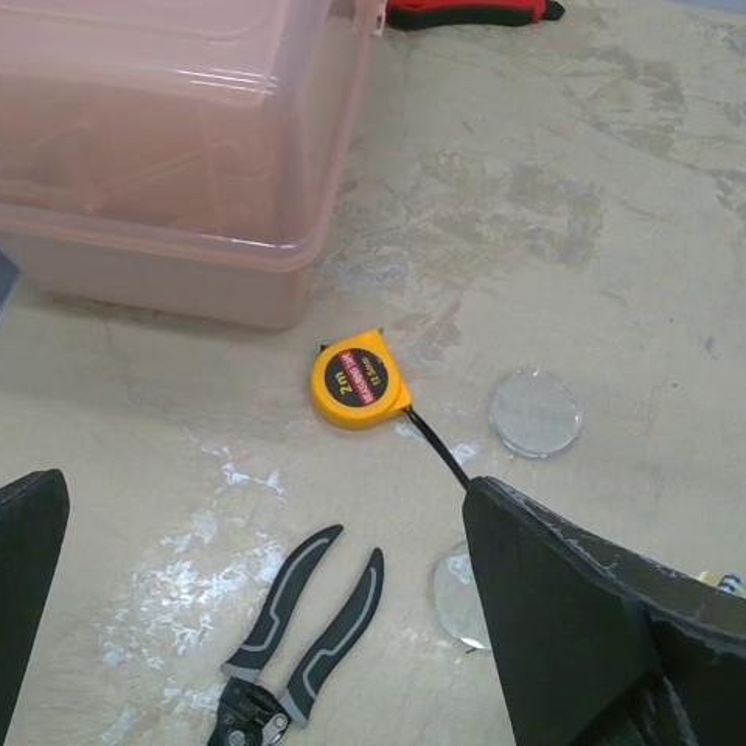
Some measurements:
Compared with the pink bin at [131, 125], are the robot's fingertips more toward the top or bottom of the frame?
The robot's fingertips are nearer the bottom of the frame than the pink bin at [131, 125].
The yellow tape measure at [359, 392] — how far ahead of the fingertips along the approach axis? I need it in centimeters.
Still 19.4 cm.
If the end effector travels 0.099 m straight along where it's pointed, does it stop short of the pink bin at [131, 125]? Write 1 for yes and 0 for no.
1
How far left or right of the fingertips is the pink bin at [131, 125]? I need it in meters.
0.066 m to the left to line up with the pink bin at [131, 125].
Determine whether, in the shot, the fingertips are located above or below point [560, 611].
The fingertips appear above point [560, 611] in the shot.
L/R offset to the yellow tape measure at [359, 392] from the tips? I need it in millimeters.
About 46 mm to the right.
